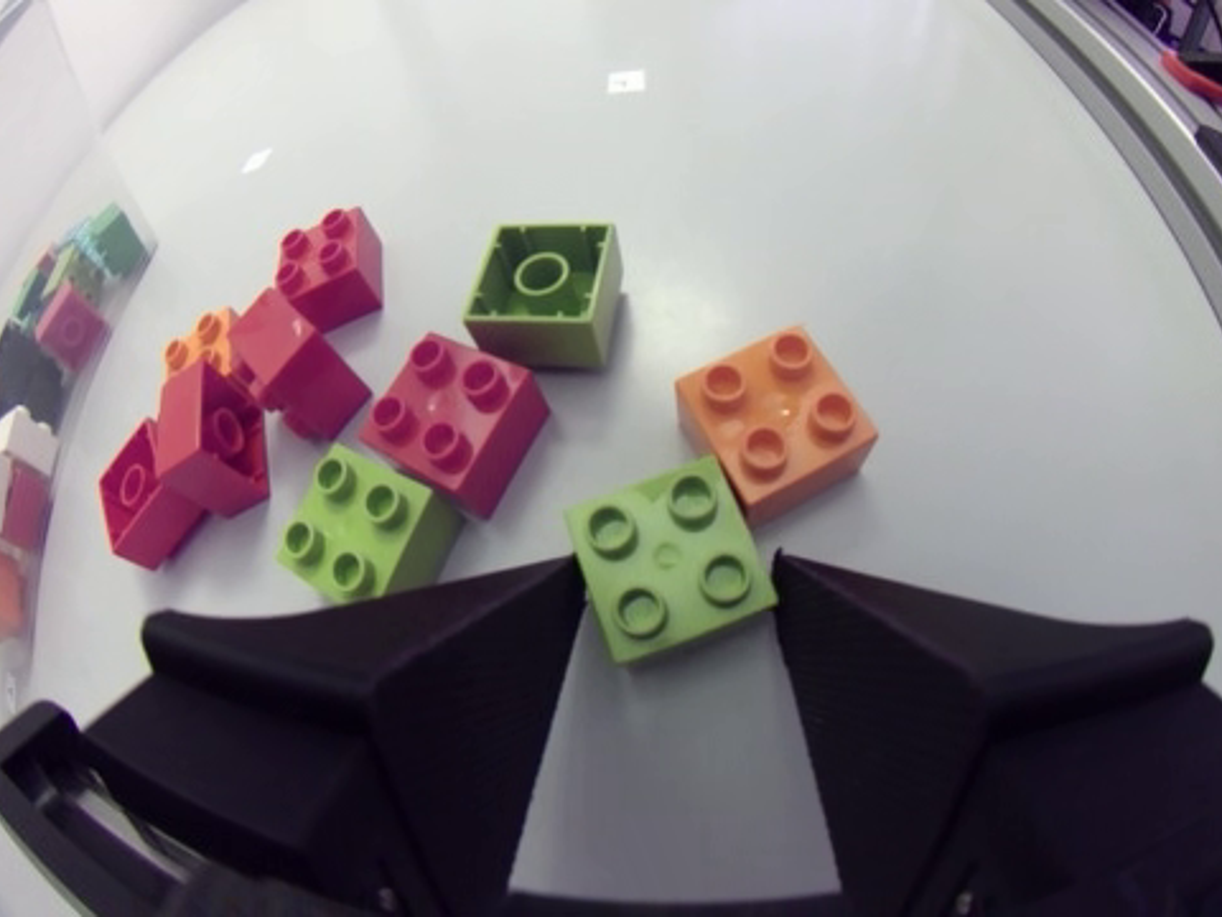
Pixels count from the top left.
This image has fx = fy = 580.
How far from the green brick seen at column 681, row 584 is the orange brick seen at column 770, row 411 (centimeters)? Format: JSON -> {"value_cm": 4}
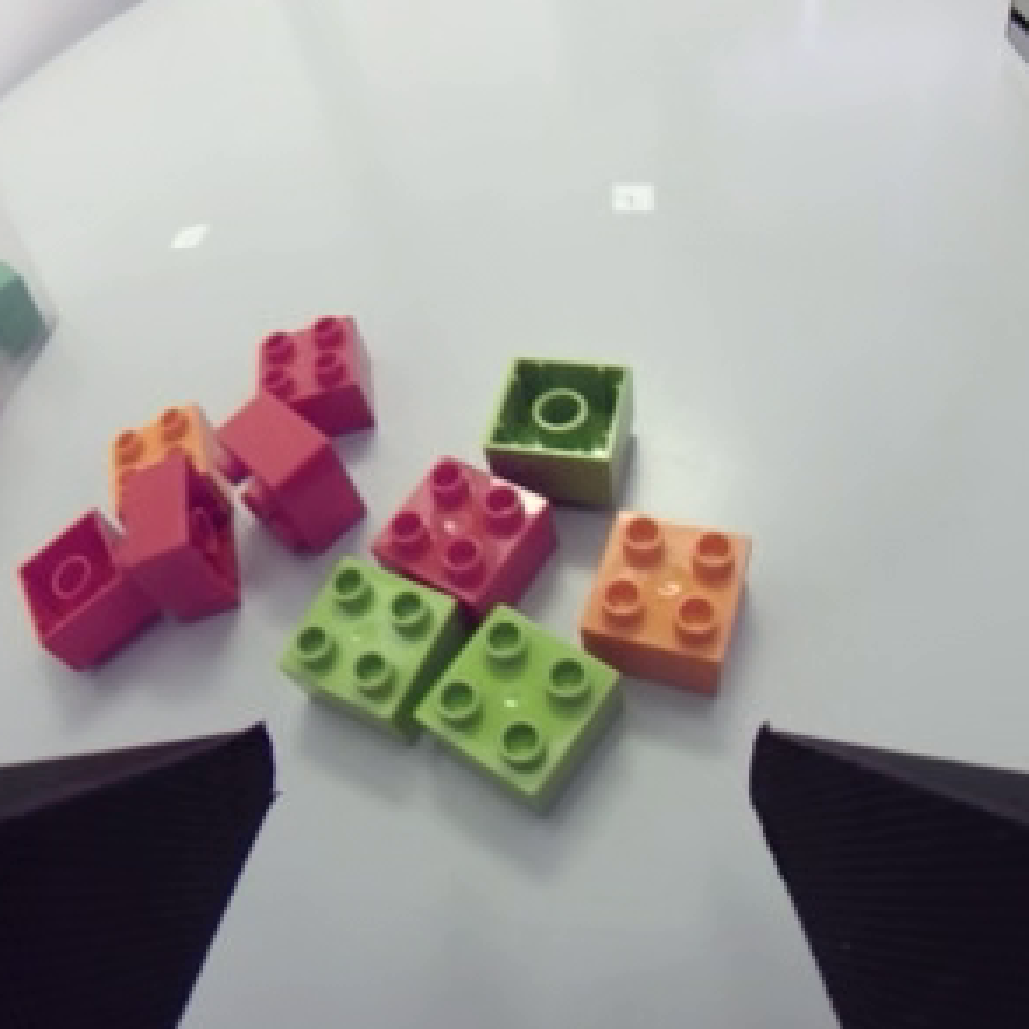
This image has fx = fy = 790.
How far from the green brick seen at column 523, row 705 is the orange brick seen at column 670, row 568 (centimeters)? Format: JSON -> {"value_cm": 4}
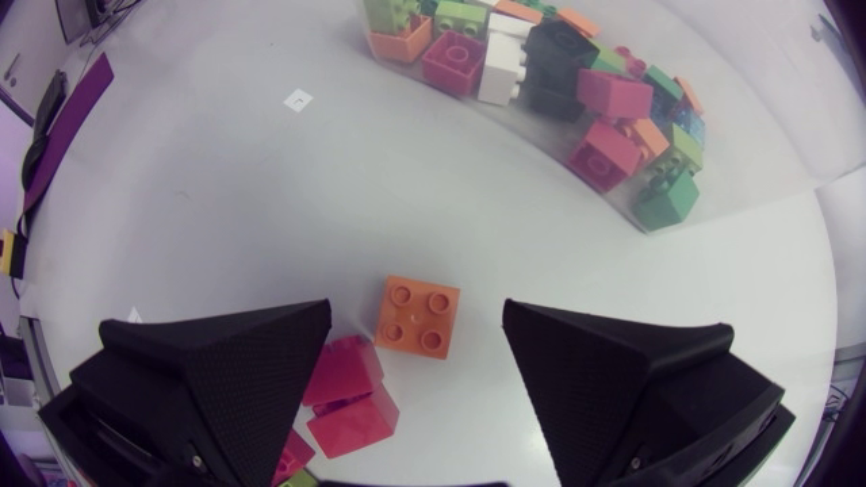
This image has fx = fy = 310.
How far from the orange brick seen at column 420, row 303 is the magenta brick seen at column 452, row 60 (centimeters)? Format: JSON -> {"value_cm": 12}
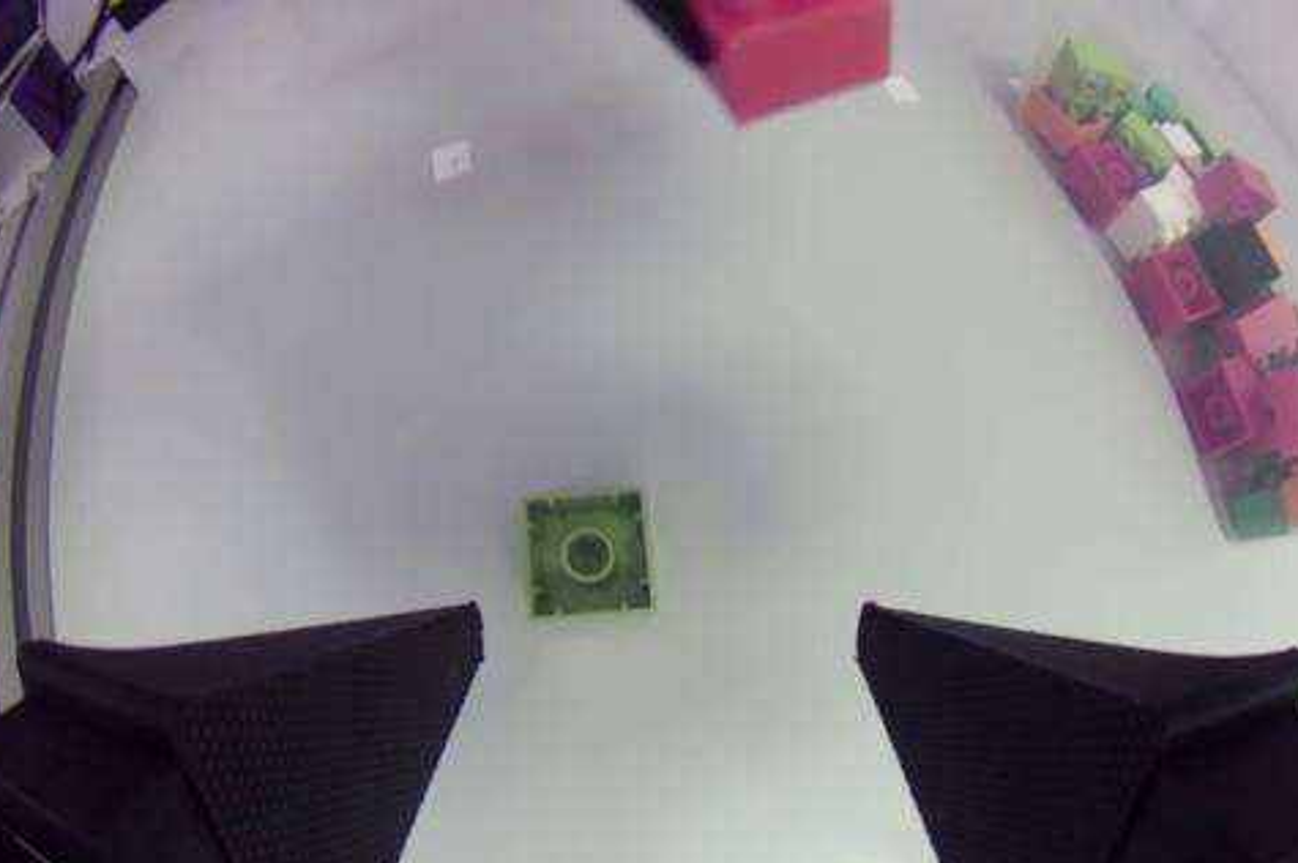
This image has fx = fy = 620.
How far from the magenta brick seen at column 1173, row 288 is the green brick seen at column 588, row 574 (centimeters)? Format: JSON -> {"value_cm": 24}
